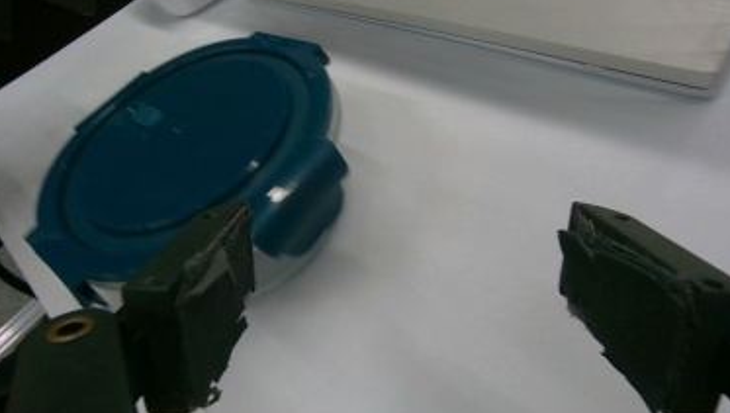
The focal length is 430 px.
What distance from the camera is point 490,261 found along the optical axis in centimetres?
19.5

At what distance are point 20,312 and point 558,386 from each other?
141.5 centimetres

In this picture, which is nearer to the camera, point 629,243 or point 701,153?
point 629,243

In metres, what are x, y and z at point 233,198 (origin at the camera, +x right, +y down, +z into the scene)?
(-0.051, -0.003, 0.166)

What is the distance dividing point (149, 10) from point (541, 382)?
1.690 ft

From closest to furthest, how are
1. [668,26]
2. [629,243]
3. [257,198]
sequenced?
[629,243] < [257,198] < [668,26]

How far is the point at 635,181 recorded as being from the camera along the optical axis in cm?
19.8

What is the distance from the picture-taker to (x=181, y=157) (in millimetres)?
188

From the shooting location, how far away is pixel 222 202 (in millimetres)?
168

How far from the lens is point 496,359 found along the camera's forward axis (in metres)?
0.170

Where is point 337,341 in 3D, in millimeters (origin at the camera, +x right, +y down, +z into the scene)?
(-12, 61, 193)

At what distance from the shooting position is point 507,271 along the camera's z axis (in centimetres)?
19.0

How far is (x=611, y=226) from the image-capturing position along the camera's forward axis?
3.21 inches

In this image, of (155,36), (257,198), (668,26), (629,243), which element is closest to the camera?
(629,243)

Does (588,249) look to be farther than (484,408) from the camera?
No

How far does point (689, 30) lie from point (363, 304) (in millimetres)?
225

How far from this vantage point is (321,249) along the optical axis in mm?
224

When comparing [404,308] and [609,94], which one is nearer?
[404,308]

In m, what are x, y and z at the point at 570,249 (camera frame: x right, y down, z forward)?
(0.043, 0.009, 0.088)

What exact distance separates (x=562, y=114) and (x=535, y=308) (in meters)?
0.114

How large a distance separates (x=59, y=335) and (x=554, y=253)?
0.593 feet

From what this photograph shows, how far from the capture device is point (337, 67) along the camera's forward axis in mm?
315

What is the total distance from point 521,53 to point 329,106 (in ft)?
0.493
